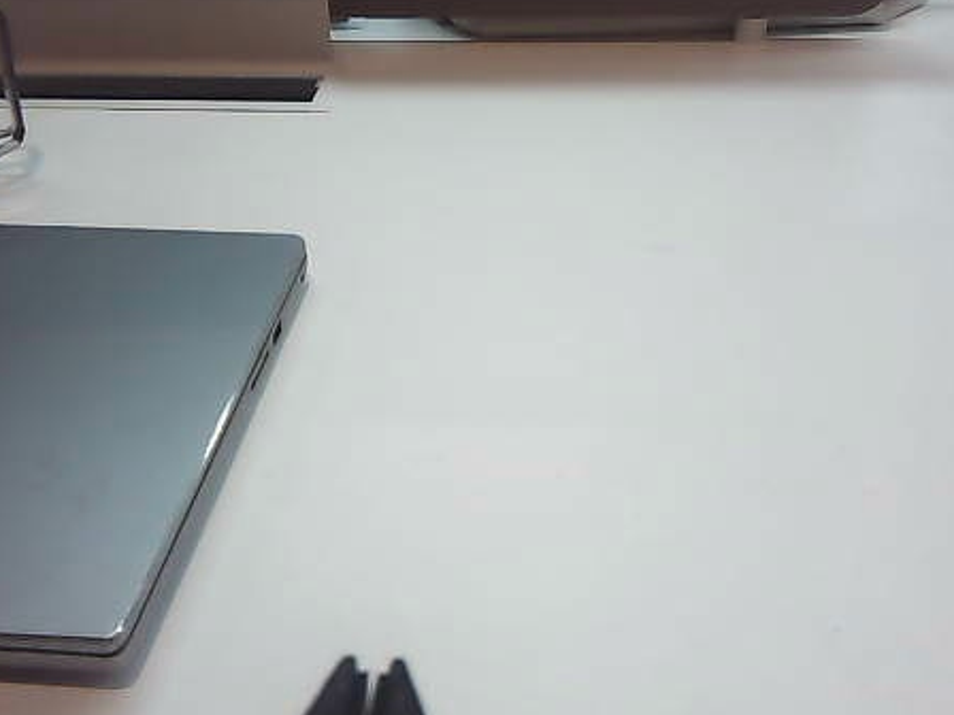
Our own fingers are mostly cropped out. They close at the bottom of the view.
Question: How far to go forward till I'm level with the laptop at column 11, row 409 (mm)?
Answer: Around 205 millimetres.

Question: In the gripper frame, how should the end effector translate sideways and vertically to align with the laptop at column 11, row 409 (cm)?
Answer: Left 15.2 centimetres, down 11.9 centimetres.

